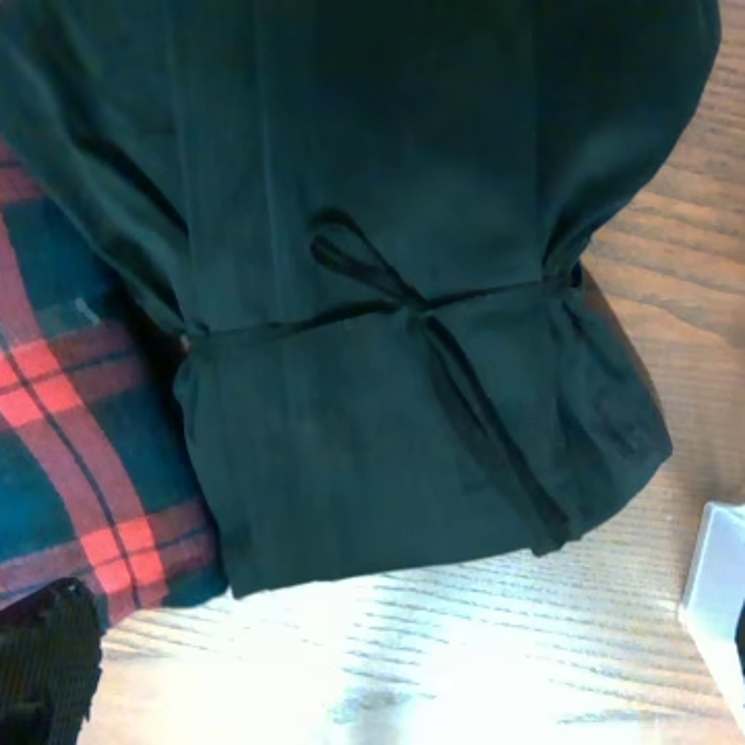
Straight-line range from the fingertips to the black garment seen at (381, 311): 0.173 meters.
